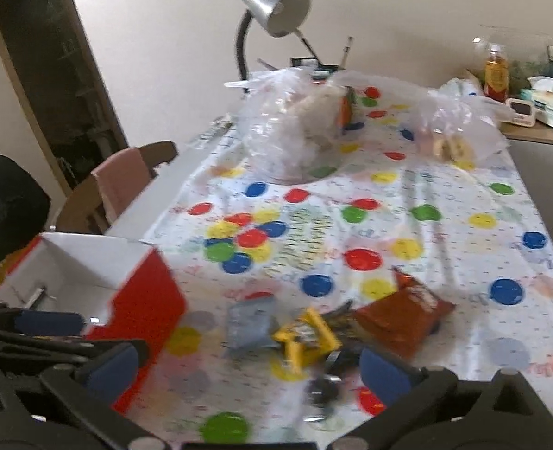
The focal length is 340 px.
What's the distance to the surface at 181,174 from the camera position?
It's roughly 75.8 cm from the lens.
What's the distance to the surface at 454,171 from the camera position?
It's roughly 56.9 cm from the lens.
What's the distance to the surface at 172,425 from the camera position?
It's roughly 29.5 cm from the lens.
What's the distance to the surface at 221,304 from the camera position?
It's roughly 42.2 cm from the lens.
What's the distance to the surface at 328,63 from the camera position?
It's roughly 93.8 cm from the lens.
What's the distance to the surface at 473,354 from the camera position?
It's roughly 29.7 cm from the lens.
